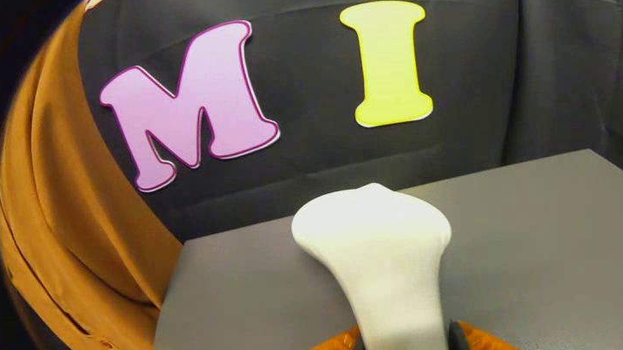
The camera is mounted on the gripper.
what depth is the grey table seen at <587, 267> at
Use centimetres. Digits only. 11.0
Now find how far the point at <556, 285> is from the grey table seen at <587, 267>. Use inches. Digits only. 1.3
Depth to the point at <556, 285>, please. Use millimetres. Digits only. 112
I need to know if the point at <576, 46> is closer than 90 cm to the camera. yep
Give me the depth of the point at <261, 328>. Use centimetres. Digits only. 16.2
